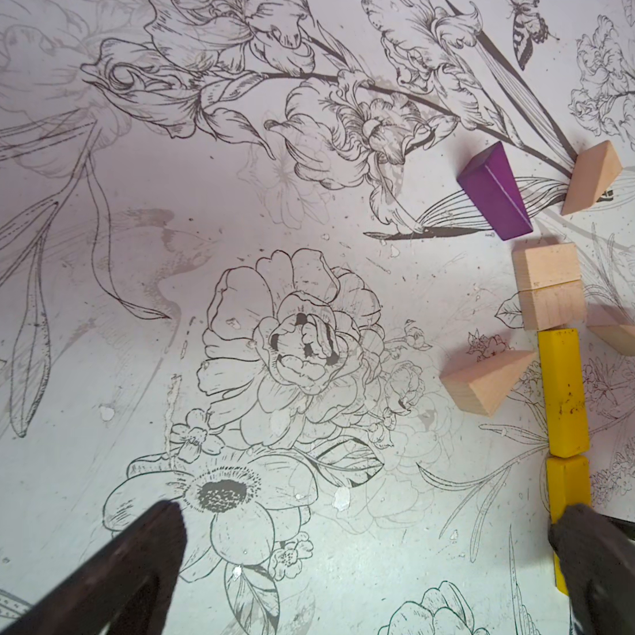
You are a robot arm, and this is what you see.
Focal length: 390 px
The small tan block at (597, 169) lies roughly 33.7 centimetres from the fingertips.
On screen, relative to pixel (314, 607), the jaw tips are higher.
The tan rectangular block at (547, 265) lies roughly 25.9 centimetres from the fingertips.
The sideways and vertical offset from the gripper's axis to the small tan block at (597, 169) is 18.8 centimetres to the right and 3.6 centimetres up.
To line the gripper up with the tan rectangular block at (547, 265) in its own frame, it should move 13.5 centimetres to the right and 2.2 centimetres down.
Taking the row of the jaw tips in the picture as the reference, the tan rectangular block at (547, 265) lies above it.
